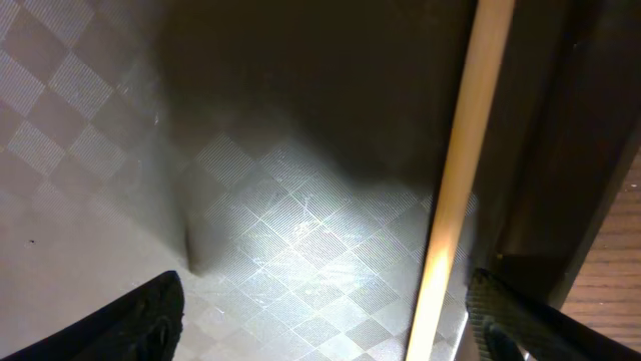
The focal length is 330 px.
The distance between the camera and point (82, 24) comes out to 7.5 centimeters.
The distance between the camera and point (582, 236) comes out to 9.1 centimeters.
The distance between the camera and point (261, 154) comes out to 8.7 centimeters.
The distance between the camera and point (539, 50) comes out to 7.4 centimeters.
The distance between the camera and point (191, 271) comes out to 10.4 centimeters.
The distance between the camera and point (47, 139) comes out to 8.7 centimeters.
Point (112, 50) appears at a camera distance of 7.7 centimeters.
